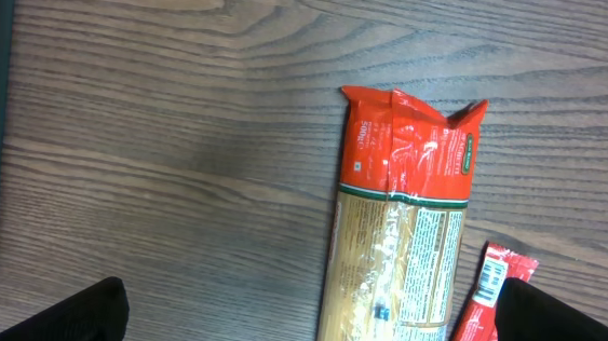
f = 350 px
**Question:** What's the z-distance of the spot at (64, 125) from the camera?
**Answer:** 24.8cm.

**Question:** How far is the spot at (457, 284) from me, looking through this camera?
**Answer:** Around 25.0cm.

**Question:** Please report the distance between the lens and the spot at (537, 201).
**Answer:** The depth is 24.2cm.

**Question:** Measure the spot at (64, 125) to the spot at (224, 262), straight line.
**Answer:** It comes to 15.0cm.

**Question:** Estimate how far from the lens the spot at (485, 267) is.
**Answer:** Looks like 24.2cm.

**Question:** How far does the spot at (224, 262) lie from the point of view of this shot?
**Answer:** Roughly 25.5cm.

